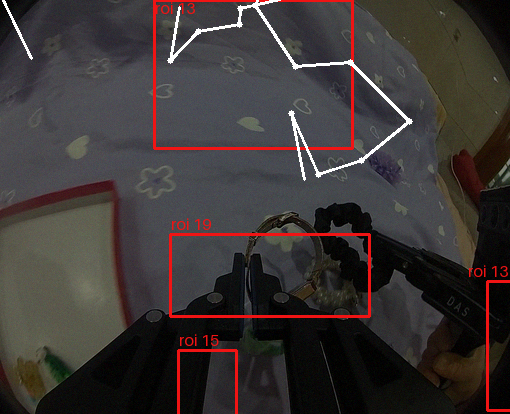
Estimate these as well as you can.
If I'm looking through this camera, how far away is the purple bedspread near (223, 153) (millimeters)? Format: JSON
{"estimate_mm": 223}
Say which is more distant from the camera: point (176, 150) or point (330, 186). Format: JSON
{"estimate": "point (330, 186)"}
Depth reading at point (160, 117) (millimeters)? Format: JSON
{"estimate_mm": 221}
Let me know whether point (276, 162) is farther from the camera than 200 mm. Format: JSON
{"estimate": true}
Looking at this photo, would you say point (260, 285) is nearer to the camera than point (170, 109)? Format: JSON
{"estimate": true}
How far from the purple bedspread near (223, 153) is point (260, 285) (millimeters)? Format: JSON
{"estimate_mm": 171}
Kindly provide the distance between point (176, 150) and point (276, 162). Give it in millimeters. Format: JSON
{"estimate_mm": 121}
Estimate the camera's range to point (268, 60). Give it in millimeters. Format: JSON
{"estimate_mm": 303}
